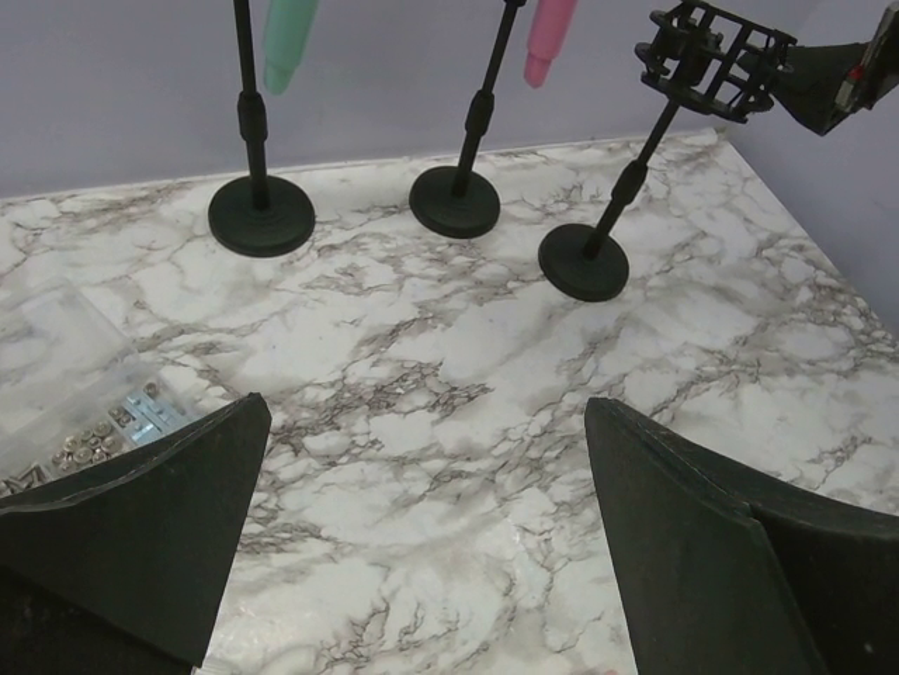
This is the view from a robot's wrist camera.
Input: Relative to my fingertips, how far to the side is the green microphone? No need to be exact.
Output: 12 centimeters left
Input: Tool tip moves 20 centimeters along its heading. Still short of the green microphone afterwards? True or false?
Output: true
